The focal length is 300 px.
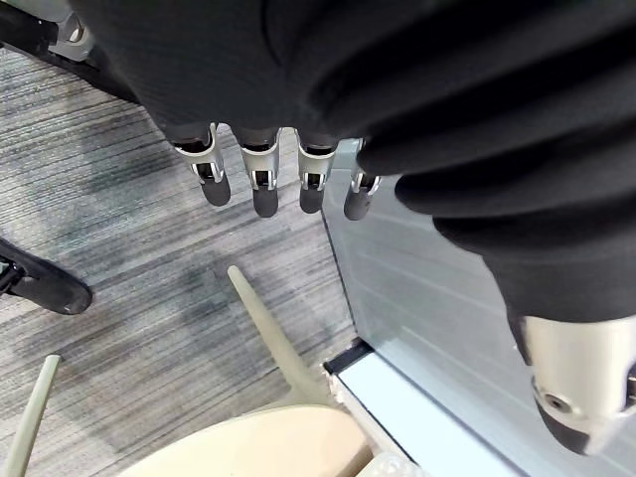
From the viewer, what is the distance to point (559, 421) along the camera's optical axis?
118mm

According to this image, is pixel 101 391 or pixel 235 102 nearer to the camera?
pixel 235 102

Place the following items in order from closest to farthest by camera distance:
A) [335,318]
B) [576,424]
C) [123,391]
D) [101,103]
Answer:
[576,424] < [101,103] < [123,391] < [335,318]

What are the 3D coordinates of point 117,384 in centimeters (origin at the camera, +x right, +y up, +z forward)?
(-41.7, -27.3, 60.4)

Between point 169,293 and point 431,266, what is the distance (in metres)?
0.505

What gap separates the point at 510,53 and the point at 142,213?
62.1 centimetres

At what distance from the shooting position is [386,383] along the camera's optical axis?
74.8 centimetres

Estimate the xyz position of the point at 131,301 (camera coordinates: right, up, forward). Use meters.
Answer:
(-0.372, -0.102, 0.578)

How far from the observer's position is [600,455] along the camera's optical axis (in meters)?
0.364

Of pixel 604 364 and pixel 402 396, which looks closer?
pixel 604 364

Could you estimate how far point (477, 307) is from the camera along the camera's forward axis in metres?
0.428

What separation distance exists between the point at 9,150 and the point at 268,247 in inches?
17.46

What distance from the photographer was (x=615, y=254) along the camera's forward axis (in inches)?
2.31

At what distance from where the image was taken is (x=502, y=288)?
3.67 inches

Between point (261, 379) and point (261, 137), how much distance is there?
0.741 metres

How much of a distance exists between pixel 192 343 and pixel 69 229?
0.315 m

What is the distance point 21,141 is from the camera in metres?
0.447

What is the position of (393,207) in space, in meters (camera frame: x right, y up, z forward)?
(0.111, 0.068, 0.485)

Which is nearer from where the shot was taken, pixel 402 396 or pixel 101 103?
pixel 101 103

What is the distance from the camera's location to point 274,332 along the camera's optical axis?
0.435m

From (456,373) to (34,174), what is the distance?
783mm

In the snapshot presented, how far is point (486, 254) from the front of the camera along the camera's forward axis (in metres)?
0.075

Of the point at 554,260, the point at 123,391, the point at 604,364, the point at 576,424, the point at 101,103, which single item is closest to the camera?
the point at 554,260
